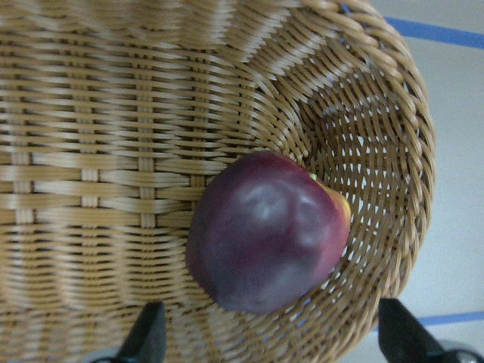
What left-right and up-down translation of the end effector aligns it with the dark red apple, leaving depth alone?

Right 0.1 cm, up 3.1 cm.

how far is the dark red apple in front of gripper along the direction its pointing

Approximately 2.3 cm.

